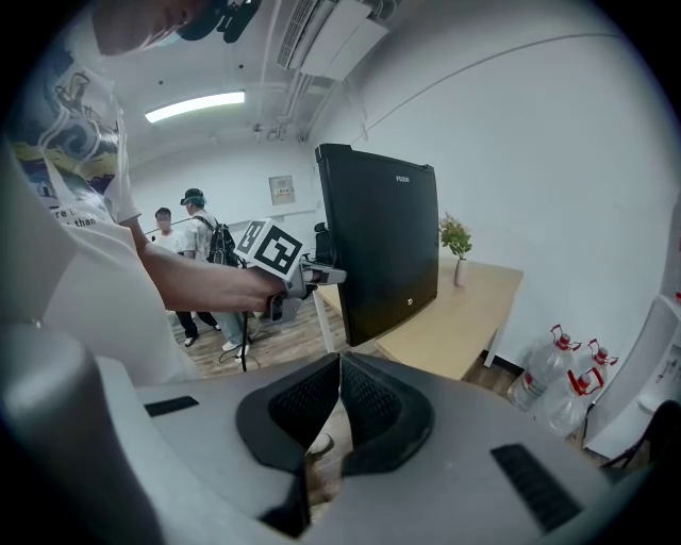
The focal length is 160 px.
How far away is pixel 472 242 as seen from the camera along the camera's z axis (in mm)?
926

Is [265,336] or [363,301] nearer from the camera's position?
[363,301]

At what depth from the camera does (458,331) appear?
15.90 inches

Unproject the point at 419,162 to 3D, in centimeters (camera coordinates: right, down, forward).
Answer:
(63.6, -92.8, 109.3)

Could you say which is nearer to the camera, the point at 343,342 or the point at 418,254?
the point at 418,254

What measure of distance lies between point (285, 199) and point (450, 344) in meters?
3.308

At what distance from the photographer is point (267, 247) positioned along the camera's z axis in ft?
0.661

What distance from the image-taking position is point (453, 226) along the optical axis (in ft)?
1.864

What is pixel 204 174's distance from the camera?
207.6 centimetres

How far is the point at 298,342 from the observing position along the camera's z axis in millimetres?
1576

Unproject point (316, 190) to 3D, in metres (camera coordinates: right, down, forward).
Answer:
(-0.507, -1.688, 2.960)

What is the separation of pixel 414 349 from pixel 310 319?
173.1cm

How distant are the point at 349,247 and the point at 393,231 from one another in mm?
133

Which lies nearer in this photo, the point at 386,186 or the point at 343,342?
the point at 386,186

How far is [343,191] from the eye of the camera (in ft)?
0.965

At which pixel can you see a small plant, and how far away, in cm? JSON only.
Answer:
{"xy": [455, 238], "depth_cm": 60.1}

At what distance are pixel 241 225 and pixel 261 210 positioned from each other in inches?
18.25

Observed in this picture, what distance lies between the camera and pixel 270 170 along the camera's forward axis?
2.612m
